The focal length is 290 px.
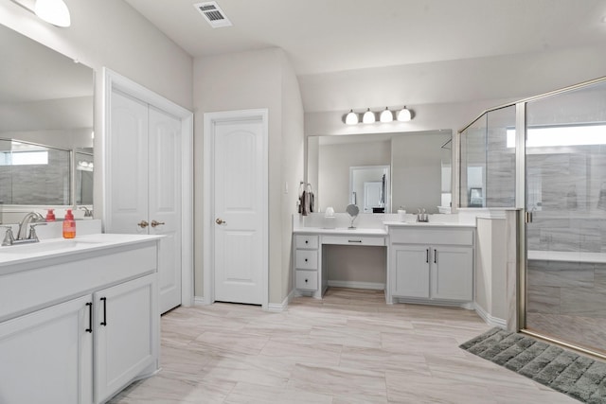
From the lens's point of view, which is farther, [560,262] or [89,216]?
[560,262]

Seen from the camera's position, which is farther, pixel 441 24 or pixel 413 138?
pixel 413 138

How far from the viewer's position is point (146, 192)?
267 cm

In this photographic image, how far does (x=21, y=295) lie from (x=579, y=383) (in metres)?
2.99

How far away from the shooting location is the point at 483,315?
9.36ft

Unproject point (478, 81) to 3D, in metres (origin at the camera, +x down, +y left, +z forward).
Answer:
(-1.37, -2.01, 3.35)

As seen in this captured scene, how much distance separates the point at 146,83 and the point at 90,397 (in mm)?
2308

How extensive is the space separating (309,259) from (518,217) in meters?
2.08

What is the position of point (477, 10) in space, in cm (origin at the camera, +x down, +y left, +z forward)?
(-157, -144, 241)

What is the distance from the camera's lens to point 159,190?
2.85 metres

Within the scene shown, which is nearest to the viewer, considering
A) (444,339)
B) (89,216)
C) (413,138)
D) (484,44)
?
(89,216)

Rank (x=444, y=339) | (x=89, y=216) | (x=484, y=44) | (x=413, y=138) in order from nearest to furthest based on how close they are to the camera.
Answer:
(x=89, y=216) < (x=444, y=339) < (x=484, y=44) < (x=413, y=138)

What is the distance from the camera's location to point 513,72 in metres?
3.21

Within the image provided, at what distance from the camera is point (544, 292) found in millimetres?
2703

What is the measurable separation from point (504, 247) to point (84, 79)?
361 cm

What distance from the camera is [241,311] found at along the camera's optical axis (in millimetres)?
3008

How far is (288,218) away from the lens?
10.9ft

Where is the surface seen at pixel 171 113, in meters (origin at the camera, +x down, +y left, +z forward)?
(-0.89, 1.32, 2.95)

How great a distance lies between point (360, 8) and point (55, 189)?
2.60 meters

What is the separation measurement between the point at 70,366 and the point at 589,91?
3897mm

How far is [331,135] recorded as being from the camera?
12.8ft

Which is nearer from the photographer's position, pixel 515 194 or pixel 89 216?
pixel 89 216

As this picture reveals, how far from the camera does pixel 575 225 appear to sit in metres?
2.59
